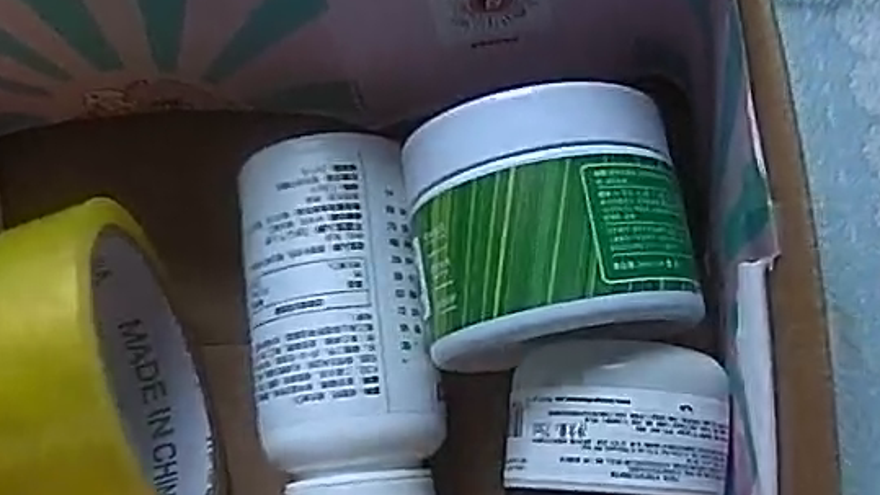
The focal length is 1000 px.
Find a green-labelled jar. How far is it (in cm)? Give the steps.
Position in the image: (552, 229)
Endpoints: (417, 248), (682, 194)
Apparent size = sqrt((682 - 417)**2 + (248 - 194)**2) = 270 px
Actual size ~ 6.4 cm
Depth = focal length * actual size / apparent size = 1000 * 6.4 / 270 = 23.7 cm
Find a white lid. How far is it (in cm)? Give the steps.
Position in the image: (546, 121)
Endpoints: (404, 156), (660, 112)
Apparent size = sqrt((660 - 404)**2 + (156 - 112)**2) = 260 px
Actual size ~ 6.3 cm
Depth = focal length * actual size / apparent size = 1000 * 6.3 / 260 = 24.2 cm
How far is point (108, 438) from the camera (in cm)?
20.9
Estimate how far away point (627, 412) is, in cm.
22.0
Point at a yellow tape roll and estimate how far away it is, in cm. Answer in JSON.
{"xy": [54, 392], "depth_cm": 20.8}
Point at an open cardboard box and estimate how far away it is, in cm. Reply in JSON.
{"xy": [789, 218], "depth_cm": 18.1}
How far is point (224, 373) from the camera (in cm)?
29.0
